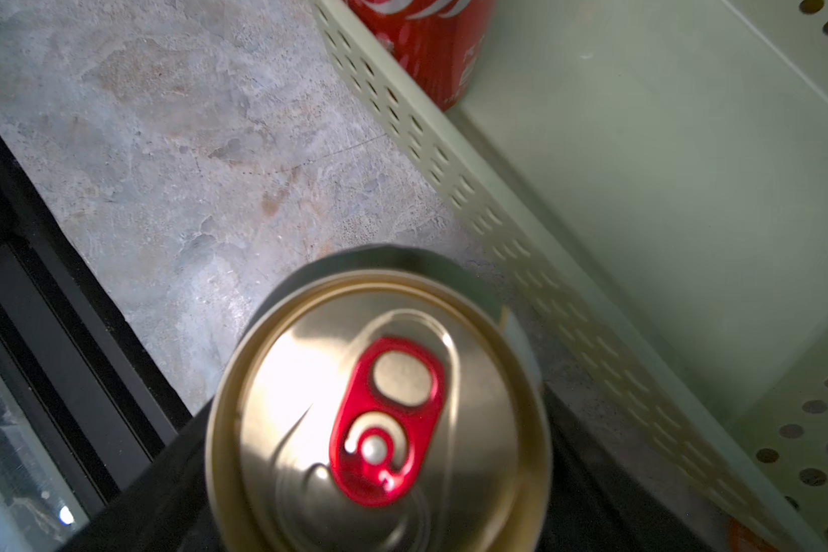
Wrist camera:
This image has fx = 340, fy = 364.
How far must you still advance to be level with the basket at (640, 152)? (Unit: cm)
13 cm
Shift the hand to face the basket: how much over and up or down? (Unit: cm)
14 cm right, then 5 cm up
from the fingertips, is the gold-topped can under 7 cm away
Answer yes or no.
yes
